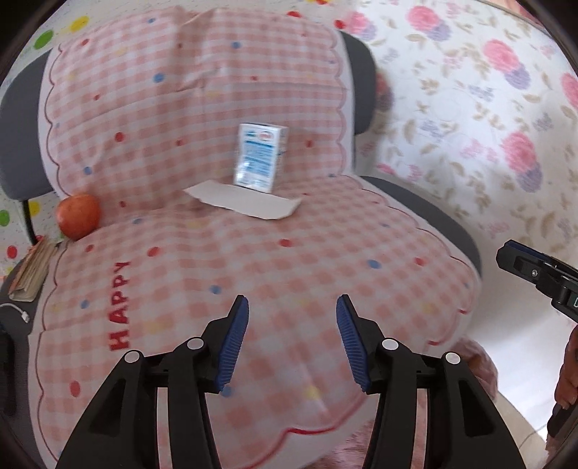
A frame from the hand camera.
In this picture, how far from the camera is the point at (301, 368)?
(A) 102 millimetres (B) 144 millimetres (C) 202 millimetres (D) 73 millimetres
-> B
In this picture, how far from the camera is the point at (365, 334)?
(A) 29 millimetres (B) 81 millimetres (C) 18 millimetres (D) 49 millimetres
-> B
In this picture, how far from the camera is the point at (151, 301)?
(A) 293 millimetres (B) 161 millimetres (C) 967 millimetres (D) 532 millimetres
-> B
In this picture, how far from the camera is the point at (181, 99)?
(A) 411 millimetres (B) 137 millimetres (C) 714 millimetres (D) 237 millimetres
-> D
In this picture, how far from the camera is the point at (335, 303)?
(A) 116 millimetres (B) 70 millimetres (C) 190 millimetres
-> C
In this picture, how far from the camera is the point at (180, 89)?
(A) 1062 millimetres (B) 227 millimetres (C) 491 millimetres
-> B
